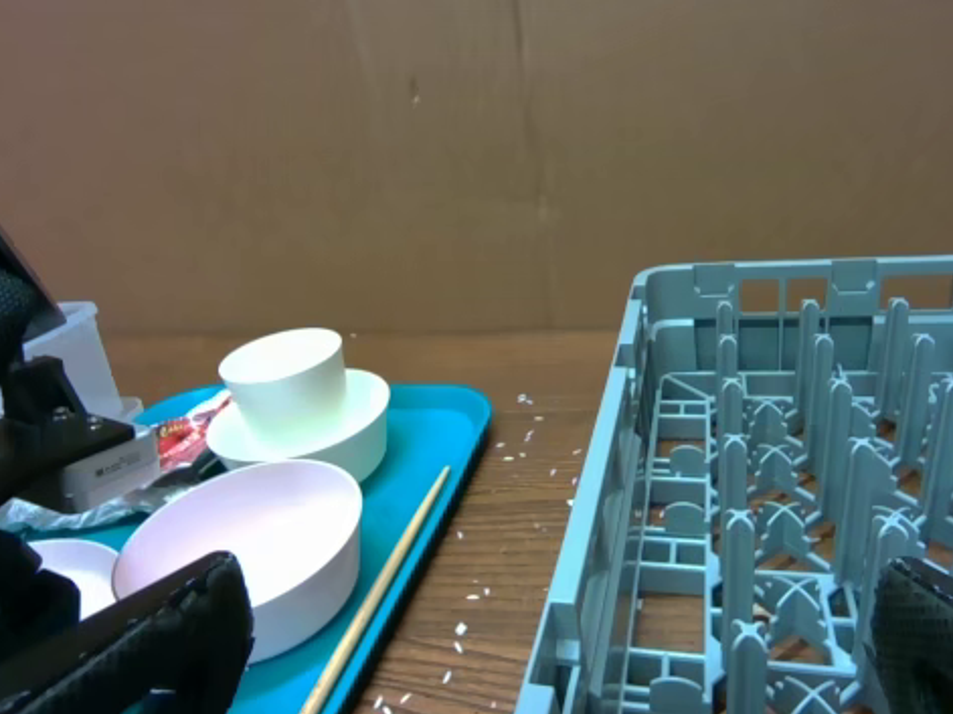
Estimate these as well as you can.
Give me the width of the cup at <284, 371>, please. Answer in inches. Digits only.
3
